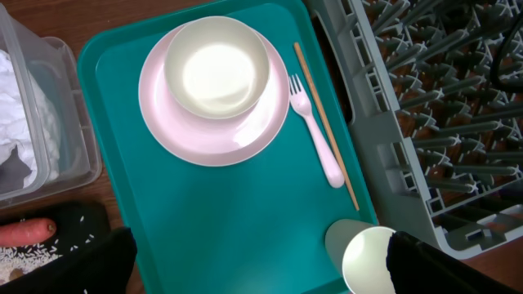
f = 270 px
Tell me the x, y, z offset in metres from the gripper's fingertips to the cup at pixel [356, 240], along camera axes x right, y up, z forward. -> [0.098, -0.062, 0.177]
